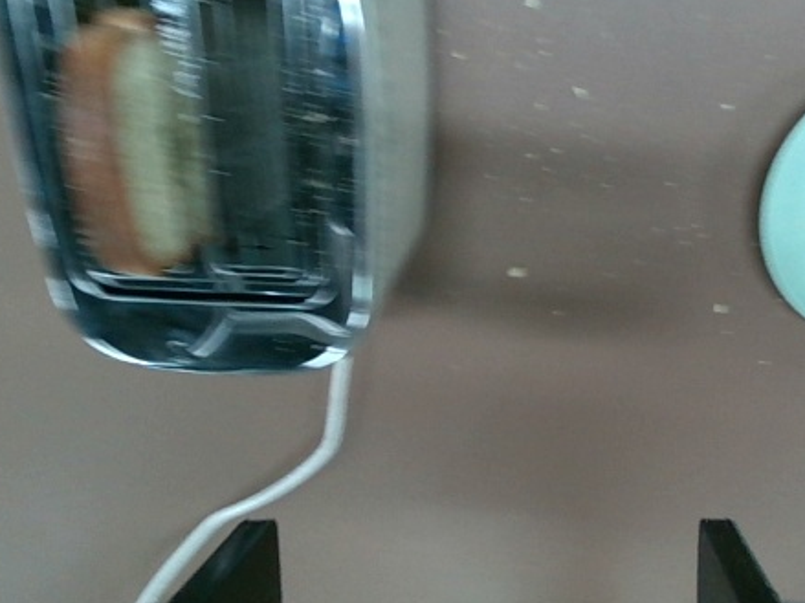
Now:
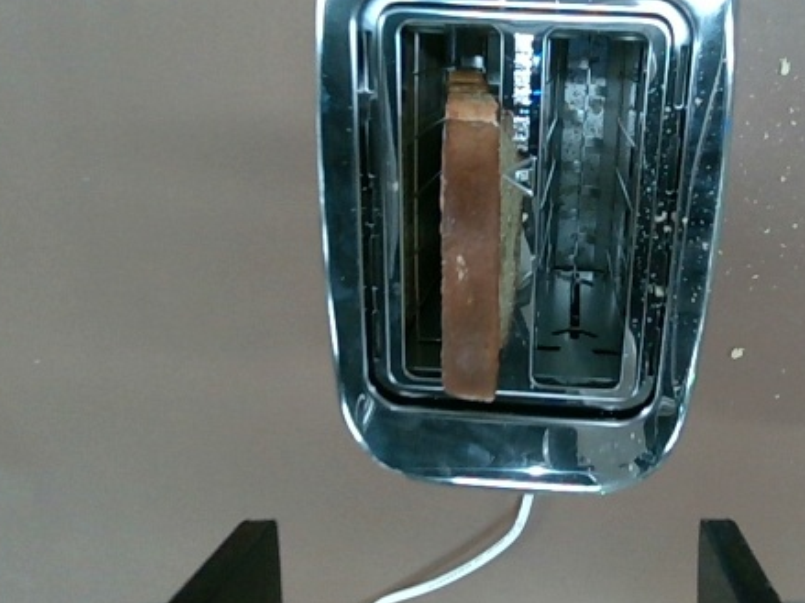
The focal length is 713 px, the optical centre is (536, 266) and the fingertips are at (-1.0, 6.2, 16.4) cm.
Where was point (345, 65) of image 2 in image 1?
out of view
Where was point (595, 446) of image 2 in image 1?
[285, 328]
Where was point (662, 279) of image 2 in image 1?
[320, 173]
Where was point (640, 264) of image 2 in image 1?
[296, 160]
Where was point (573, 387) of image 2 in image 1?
[257, 274]
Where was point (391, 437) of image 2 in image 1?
[105, 324]
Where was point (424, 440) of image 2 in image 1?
[136, 326]
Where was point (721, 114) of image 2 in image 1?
[343, 21]
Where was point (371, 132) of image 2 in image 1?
[44, 43]
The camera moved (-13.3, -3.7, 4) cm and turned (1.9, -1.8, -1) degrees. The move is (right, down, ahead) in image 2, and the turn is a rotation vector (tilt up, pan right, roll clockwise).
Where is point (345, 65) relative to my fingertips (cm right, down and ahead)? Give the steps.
Match in image 1: out of view, so can't triangulate
Estimated depth ≈ 25.3 cm
Right of the camera = (x − centre x) × depth ÷ focal length = (345 − 536) × 25.3 ÷ 713 = -6.8 cm
Down from the camera = (y − centre y) × depth ÷ focal length = (65 − 266) × 25.3 ÷ 713 = -7.1 cm
Offset = (right, down, depth) − fingertips = (-6.8, -7.1, 25.3) − (-1.0, 6.2, 16.4) = (-5.8, -13.3, 8.9) cm
Would closing now pinch that exact spot? no
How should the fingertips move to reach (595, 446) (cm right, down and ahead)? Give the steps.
Match in image 1: (285, 328)
Lens distortion: small
Corrected for the turn = (285, 328) rotated by (-1.9, 1.8, 1) degrees = (308, 347)
Shift in x = 308 − 595 = -287 px
Pixels from centre = 308 − 536 = -228 px
Depth = (focal length × move right − pixels from centre × move ahead) ÷ shift = (713 × (-13.3) − (-228) × 4) ÷ (-287) = (-9482.9 − (-912)) ÷ (-287) = -8570.9 ÷ (-287) = 29.9 cm
Right of the camera = (x − centre x) × depth ÷ focal length = (595 − 536) × 29.9 ÷ 713 = 2.5 cm
Down from the camera = (y − centre y) × depth ÷ focal length = (446 − 266) × 29.9 ÷ 713 = 7.5 cm
Offset = (right, down, depth) − fingertips = (2.5, 7.5, 29.9) − (-1.0, 6.2, 16.4) = (3.5, 1.3, 13.5) cm
Would closing now pinch that exact spot? no
